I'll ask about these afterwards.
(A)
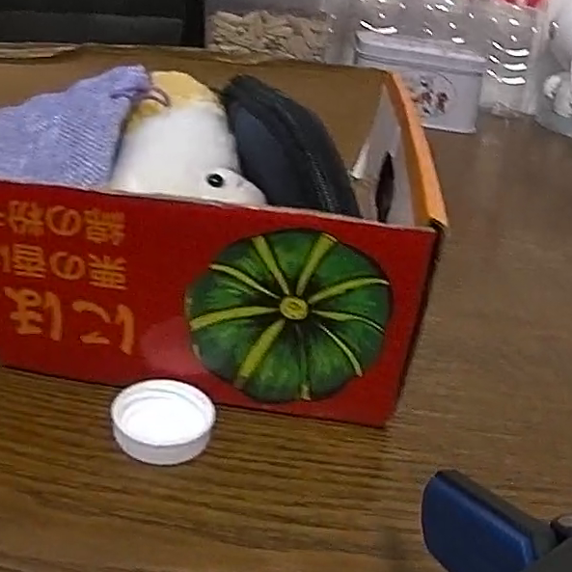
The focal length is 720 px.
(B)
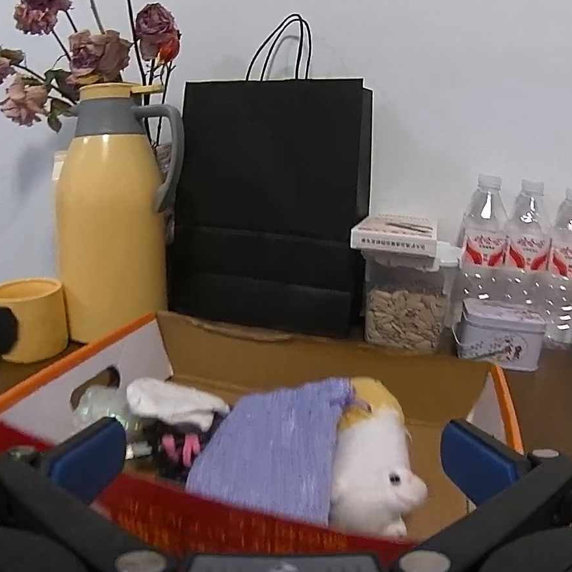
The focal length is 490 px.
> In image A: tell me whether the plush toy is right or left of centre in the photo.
Left
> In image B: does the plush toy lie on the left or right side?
Right
